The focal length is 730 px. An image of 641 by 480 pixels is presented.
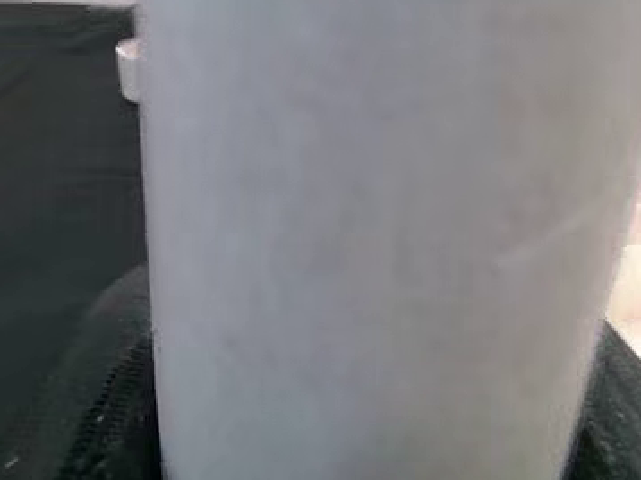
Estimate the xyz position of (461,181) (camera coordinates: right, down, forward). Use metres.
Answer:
(0.010, -0.004, 0.051)

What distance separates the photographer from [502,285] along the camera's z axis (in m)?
0.052

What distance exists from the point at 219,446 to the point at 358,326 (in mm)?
16

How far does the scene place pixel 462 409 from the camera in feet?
0.178

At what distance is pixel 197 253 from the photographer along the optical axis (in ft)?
0.175

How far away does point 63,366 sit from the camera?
0.067 meters

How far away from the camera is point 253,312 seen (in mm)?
52

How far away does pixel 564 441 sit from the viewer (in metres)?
0.062

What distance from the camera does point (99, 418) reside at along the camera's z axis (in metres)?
0.061

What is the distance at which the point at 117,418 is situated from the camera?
6.1 cm

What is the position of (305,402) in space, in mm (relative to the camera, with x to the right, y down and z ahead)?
(-1, 12, 54)

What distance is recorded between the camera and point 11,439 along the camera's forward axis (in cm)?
6.1

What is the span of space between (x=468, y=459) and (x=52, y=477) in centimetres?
3.2

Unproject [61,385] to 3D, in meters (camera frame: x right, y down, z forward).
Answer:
(-0.023, 0.013, 0.064)
